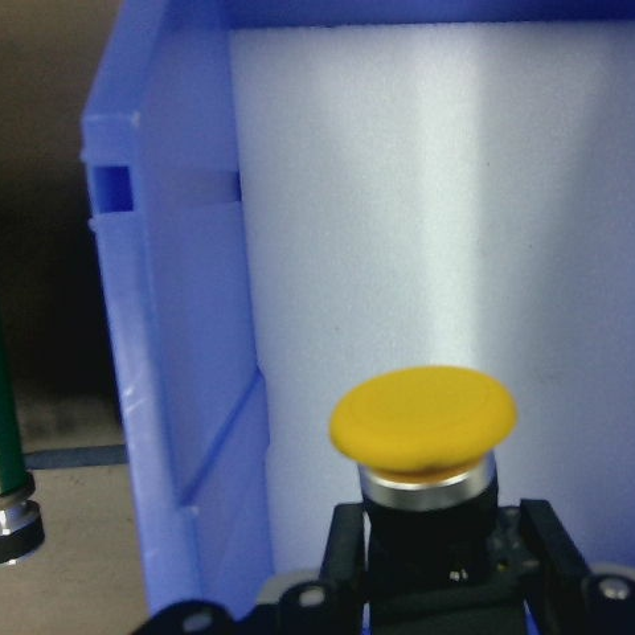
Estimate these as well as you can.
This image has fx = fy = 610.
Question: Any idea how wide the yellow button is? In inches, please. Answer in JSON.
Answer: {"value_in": 1.6}

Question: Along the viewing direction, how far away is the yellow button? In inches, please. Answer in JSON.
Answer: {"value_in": 5.1}

